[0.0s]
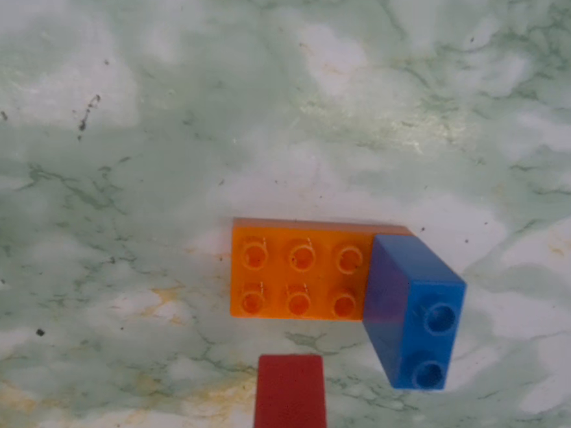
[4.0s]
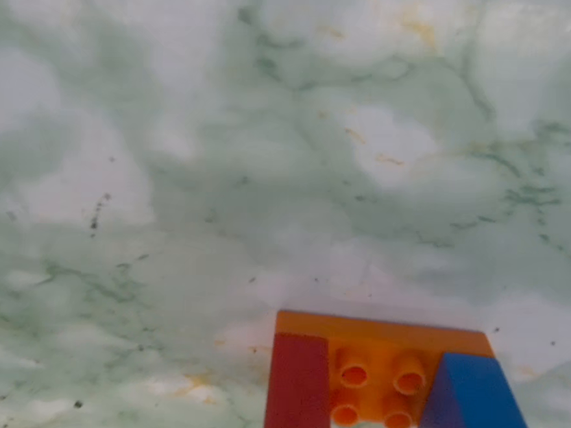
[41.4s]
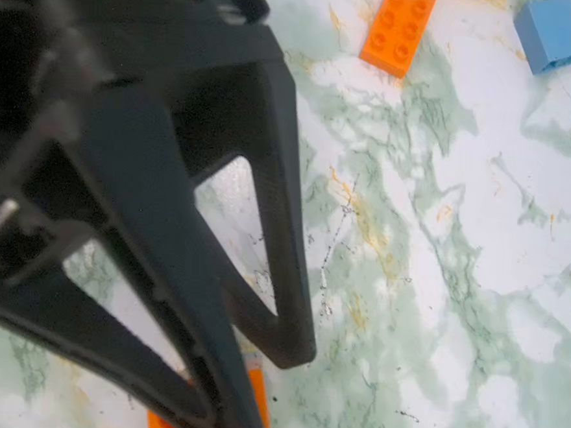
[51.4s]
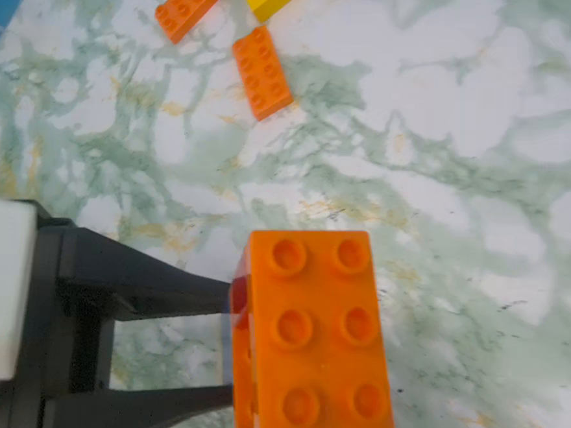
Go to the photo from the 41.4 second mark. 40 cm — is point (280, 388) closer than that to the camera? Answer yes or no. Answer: yes
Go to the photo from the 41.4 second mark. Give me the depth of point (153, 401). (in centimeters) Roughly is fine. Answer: roughly 10 cm
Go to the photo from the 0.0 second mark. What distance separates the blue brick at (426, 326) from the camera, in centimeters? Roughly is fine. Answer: roughly 11 cm
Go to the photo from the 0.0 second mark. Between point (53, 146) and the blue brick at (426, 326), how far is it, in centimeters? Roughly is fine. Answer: roughly 13 cm
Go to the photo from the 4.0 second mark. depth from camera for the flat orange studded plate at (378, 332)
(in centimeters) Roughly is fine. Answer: roughly 12 cm
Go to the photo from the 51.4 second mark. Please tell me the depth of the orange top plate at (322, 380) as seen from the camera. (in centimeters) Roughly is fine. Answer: roughly 9 cm
